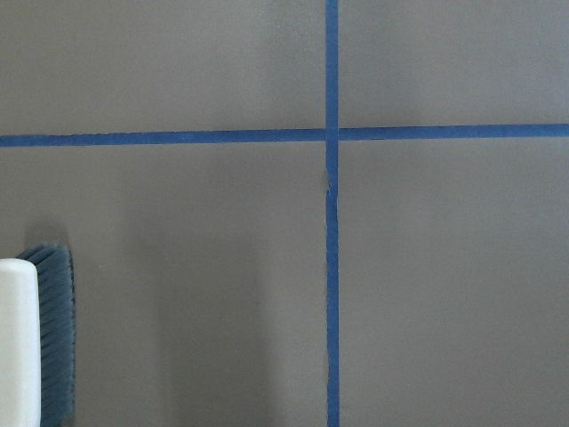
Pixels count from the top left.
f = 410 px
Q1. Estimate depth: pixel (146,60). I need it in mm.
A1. 343

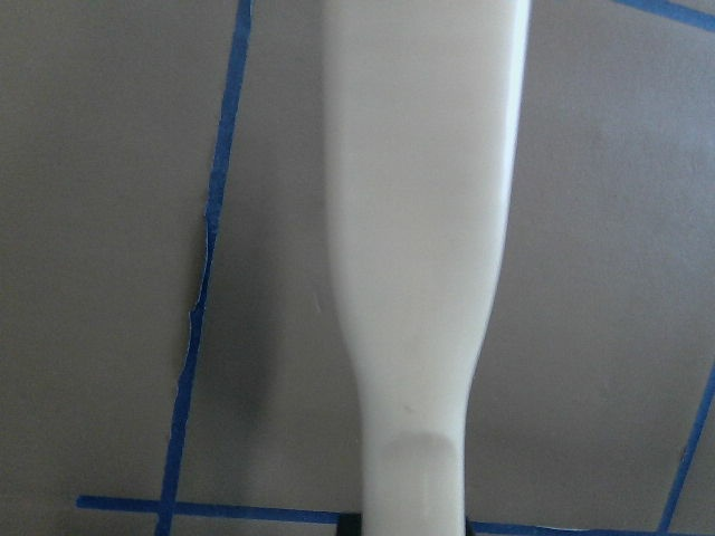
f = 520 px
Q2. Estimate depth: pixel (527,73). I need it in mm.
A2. 344

